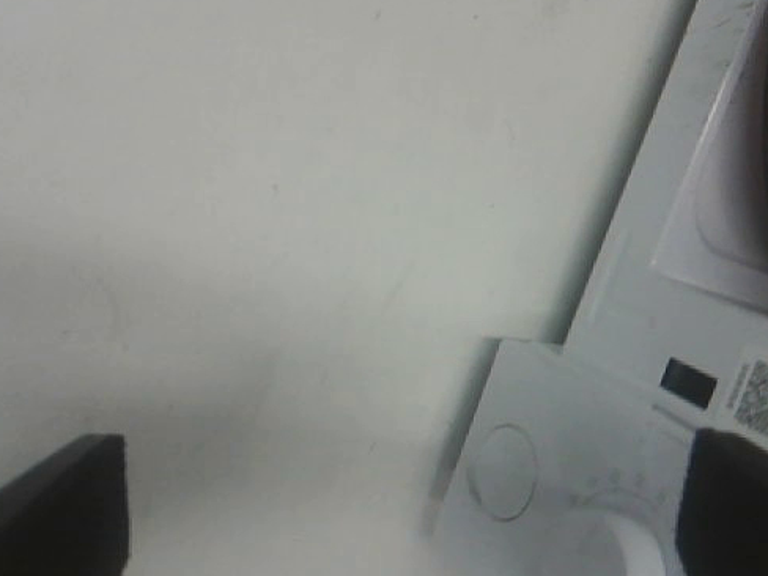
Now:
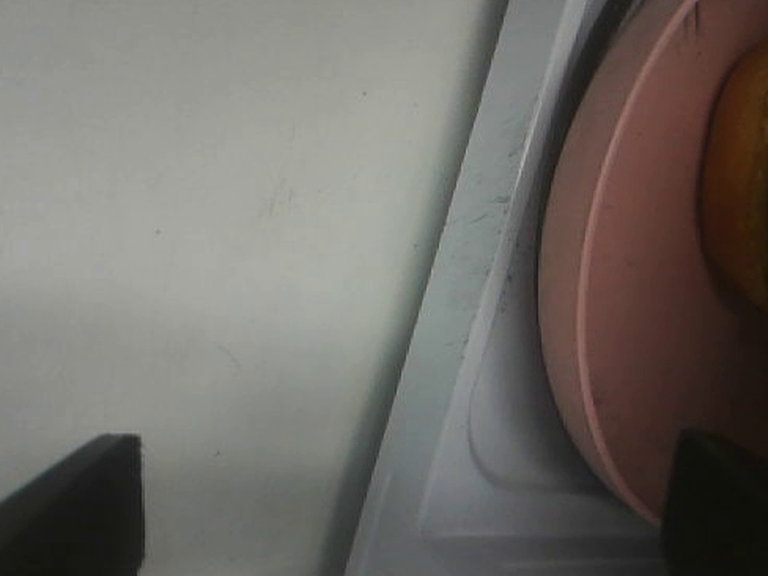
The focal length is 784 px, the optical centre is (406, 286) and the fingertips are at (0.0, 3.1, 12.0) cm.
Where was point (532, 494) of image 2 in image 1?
[741, 266]
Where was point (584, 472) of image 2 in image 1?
out of view
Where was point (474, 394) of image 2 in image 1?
[704, 172]
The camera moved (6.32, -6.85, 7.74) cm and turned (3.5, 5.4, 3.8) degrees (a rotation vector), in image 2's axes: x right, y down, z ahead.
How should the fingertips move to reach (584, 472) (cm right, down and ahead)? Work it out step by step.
In image 1: out of view, so can't triangulate
Depth by eye ≈ 27.5 cm
Right of the camera = (x − centre x) × depth / focal length = (584 − 406) × 27.5 / 784 = 6.2 cm
Down from the camera = (y − centre y) × depth / focal length = (472 − 286) × 27.5 / 784 = 6.5 cm
From the fingertips = (right, down, depth) − fingertips = (6.2, 6.5, 27.5) − (0.0, 3.1, 12.0) = (6.2, 3.4, 15.5) cm
Between the fingers? no
